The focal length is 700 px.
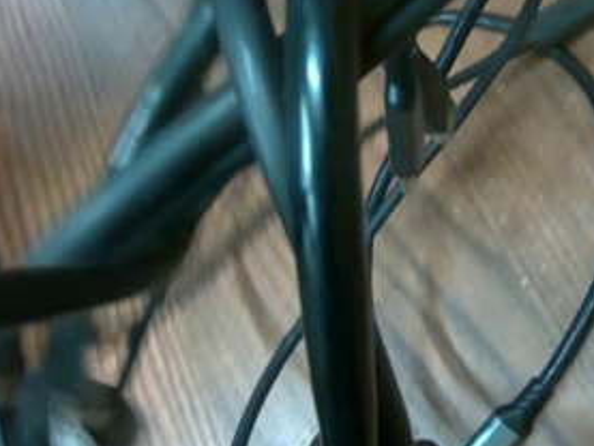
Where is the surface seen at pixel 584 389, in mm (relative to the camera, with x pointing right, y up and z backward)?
(82, -48, -189)

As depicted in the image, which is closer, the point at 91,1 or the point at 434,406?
the point at 434,406

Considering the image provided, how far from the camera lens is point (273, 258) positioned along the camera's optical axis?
258 millimetres

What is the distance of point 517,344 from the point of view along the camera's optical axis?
20.2 cm

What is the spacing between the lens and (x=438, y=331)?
0.217 m

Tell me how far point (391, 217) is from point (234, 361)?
7.9cm

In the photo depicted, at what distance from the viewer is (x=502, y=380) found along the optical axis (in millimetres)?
203

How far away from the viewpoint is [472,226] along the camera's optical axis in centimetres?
21.7

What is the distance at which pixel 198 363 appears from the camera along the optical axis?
0.884 feet

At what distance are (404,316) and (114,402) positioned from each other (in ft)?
0.425

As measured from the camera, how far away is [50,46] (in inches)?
14.06

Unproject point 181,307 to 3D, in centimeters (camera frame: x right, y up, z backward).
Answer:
(-4.3, -3.3, -27.9)

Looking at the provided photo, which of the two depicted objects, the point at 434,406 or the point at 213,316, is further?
the point at 213,316

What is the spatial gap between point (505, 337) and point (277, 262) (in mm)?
89

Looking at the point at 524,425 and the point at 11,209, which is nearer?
the point at 524,425

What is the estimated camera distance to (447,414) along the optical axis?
21.1 cm

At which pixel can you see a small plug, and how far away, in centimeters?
[496, 442], 19.8 centimeters

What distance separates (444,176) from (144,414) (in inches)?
5.84
